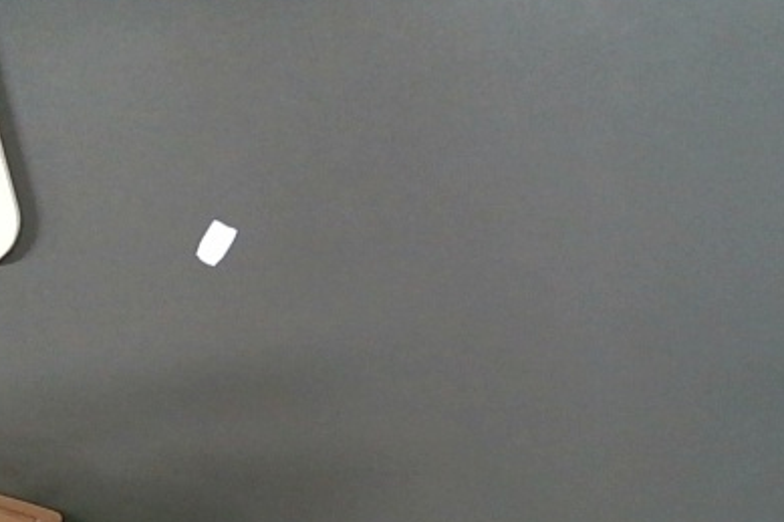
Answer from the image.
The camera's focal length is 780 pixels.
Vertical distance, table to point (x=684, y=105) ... 0 mm.
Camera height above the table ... 511 mm.
